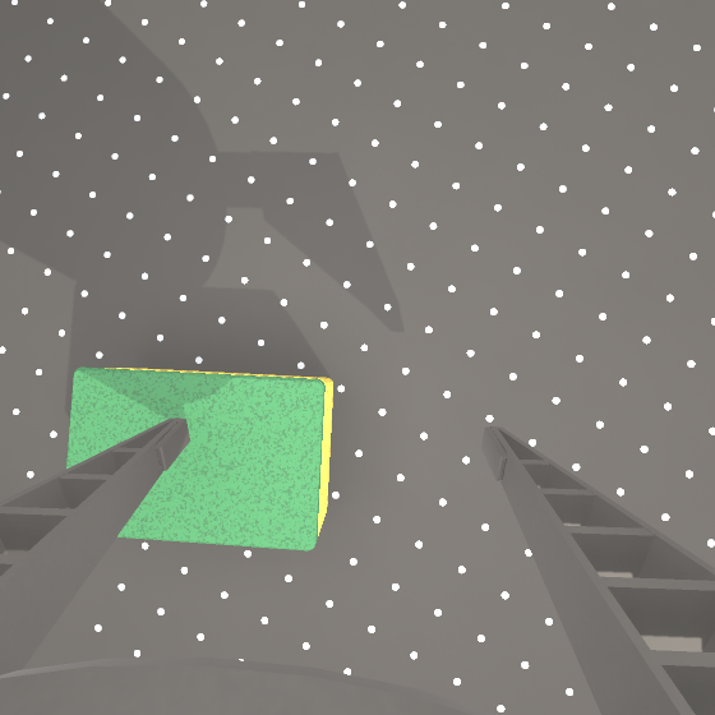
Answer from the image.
Operator: Give the depth of the sponge at pixel (226, 457) relative to the camera. Tell me briefly.
Robot: The depth is 12.7 cm.
Operator: distance from camera to the surface at (125, 419)? Tell me briefly.
Robot: That's 12.9 cm.
Operator: Is the surface at (439, 442) nearer to the point the photo was taken from than the surface at (210, 424)?
Robot: No.
Operator: The surface at (236, 308) is how far from the camera? Tell me briefly.
Robot: Approximately 16.3 cm.
